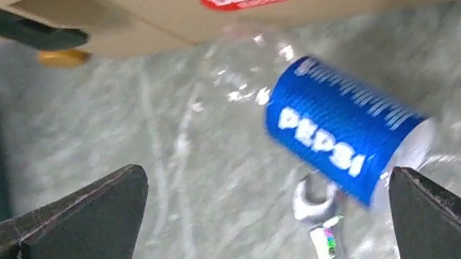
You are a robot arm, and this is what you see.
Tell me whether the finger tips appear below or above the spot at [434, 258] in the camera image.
above
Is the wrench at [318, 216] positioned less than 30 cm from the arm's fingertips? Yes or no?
yes
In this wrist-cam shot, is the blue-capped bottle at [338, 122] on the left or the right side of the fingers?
right
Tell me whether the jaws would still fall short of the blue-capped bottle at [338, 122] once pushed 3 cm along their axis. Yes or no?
yes
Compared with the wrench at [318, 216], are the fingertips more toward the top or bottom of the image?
top
